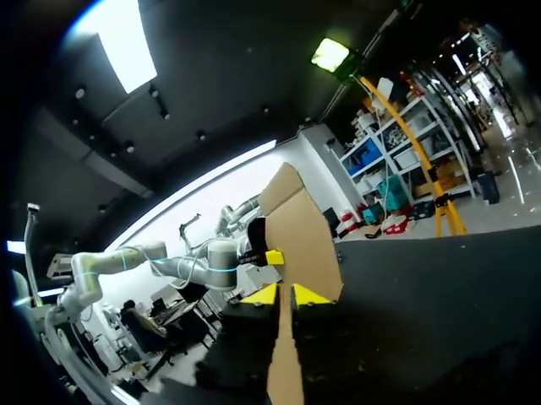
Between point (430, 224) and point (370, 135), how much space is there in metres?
1.606

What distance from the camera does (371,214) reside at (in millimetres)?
2666

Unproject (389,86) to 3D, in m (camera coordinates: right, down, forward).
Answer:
(0.619, -0.764, 0.679)

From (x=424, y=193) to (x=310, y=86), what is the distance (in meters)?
2.797

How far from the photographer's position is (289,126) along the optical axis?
11.980 ft

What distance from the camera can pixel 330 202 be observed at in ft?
12.069

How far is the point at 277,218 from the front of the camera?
0.301 m

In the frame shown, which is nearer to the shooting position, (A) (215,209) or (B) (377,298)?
(B) (377,298)

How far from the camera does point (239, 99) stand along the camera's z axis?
8.214 feet

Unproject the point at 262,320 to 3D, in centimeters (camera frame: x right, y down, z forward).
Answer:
(-0.9, 4.5, 6.7)

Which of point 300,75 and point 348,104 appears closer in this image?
point 300,75

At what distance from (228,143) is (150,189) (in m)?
1.914

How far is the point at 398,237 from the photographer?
79.43 inches

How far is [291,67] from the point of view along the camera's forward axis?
2.178 meters

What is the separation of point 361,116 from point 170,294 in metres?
4.688

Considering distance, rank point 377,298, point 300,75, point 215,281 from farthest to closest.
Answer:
point 300,75
point 215,281
point 377,298

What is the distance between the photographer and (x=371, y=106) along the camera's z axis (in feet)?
6.768

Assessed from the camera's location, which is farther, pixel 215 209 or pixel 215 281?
pixel 215 209

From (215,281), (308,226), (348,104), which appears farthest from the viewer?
(348,104)

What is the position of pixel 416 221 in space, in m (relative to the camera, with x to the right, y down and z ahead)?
(1.924, 0.063, 2.033)

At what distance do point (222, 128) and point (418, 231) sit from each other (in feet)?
12.288

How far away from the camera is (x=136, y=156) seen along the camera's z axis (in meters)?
2.159

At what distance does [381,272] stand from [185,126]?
3.262m
